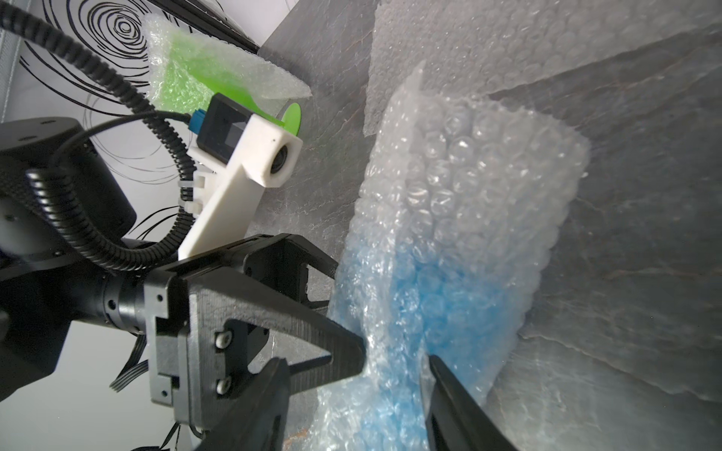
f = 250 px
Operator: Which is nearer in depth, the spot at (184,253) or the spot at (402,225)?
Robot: the spot at (402,225)
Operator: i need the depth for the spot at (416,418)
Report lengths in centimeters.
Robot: 10.7 cm
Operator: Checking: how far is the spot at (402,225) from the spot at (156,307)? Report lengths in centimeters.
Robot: 11.5 cm
